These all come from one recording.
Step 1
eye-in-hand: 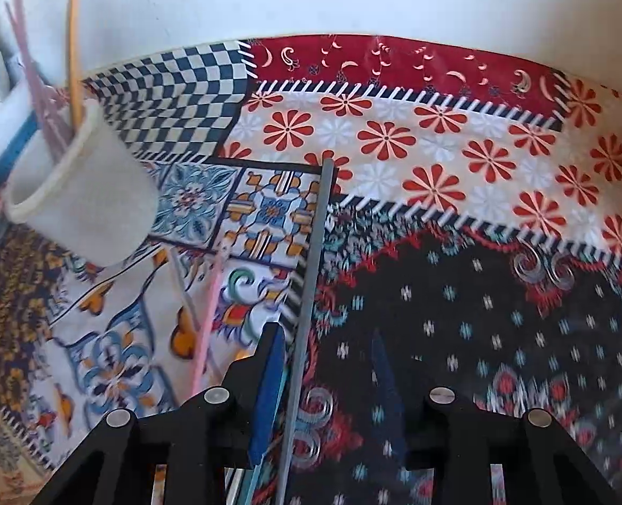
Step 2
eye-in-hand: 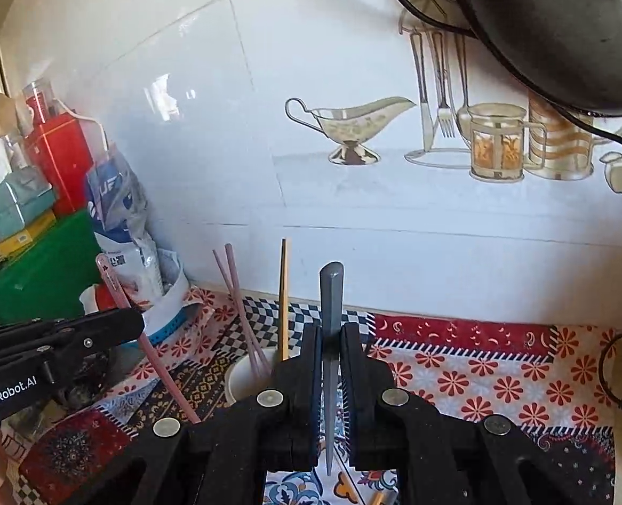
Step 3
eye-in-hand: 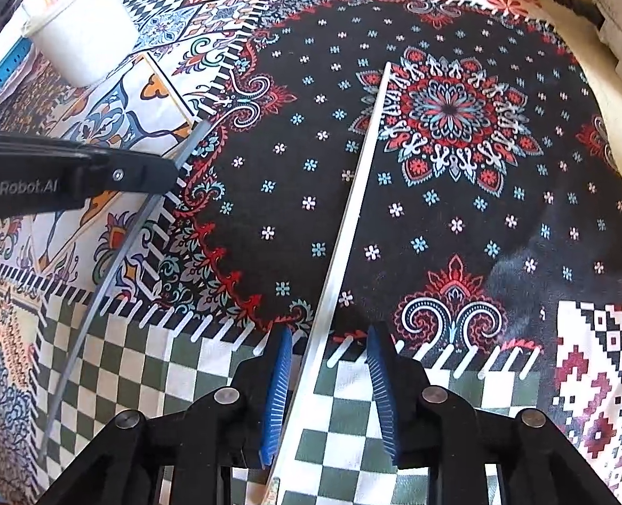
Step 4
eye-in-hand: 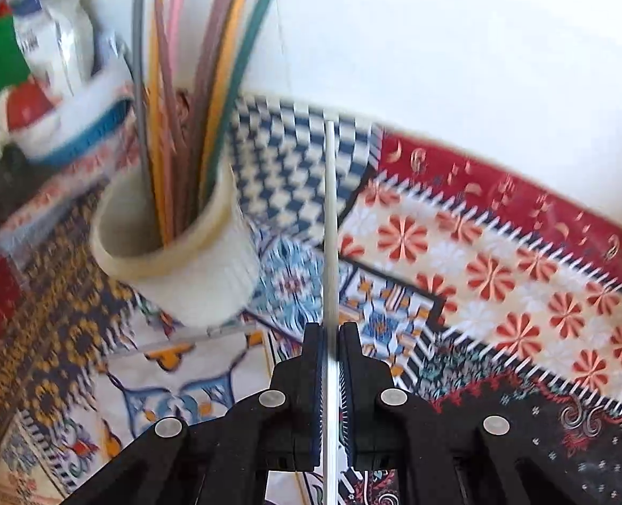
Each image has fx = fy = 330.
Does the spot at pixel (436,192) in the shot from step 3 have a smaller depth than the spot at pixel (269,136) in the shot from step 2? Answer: yes
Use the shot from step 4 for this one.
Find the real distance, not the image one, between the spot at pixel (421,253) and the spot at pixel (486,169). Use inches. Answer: approx. 3.3 inches
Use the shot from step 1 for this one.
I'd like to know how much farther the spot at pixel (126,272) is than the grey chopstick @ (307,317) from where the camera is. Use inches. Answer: approx. 1.4 inches
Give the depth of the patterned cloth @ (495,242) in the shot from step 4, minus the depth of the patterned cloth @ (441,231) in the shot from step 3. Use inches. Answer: 3.8 inches
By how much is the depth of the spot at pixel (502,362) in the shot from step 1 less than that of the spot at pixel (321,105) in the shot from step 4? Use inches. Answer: 4.9 inches
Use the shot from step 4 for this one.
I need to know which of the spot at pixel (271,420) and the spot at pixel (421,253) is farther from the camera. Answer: the spot at pixel (421,253)
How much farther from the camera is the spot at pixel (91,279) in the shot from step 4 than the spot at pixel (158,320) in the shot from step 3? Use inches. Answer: 4.4 inches
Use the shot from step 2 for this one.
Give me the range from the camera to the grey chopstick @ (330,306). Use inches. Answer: approx. 4.5 inches
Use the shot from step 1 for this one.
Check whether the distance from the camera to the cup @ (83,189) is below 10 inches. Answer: yes
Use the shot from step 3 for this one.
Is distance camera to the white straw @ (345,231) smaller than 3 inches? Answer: no
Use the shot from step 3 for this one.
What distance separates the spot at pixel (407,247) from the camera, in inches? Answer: approx. 5.3 inches
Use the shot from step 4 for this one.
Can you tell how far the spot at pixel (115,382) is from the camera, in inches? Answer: approx. 8.0 inches
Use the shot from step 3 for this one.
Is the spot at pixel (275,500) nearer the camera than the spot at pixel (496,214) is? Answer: yes
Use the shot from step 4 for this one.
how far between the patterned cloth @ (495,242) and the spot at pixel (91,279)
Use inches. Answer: approx. 13.7 inches
